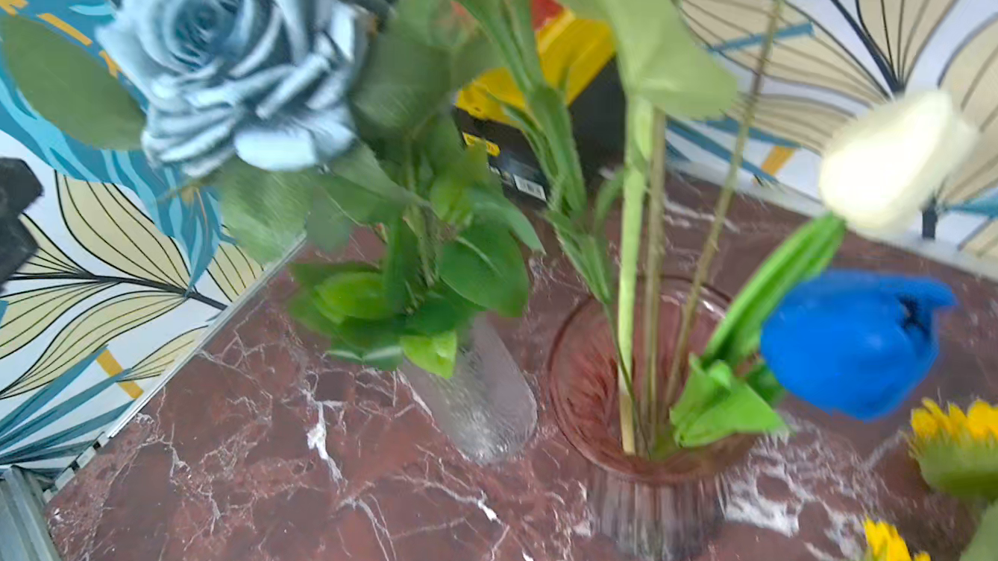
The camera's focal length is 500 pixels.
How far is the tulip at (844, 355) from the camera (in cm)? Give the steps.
True size: about 3.6 cm
Opposite edges: (826, 409), (873, 274)
Apparent size = sqrt((873 - 826)^2 + (409 - 274)^2) = 143 px
Distance = focal length * true size / apparent size = 500 * 3.6 / 143 = 12.6 cm
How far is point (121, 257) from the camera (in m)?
0.59
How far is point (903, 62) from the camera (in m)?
0.40
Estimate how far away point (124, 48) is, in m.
0.17
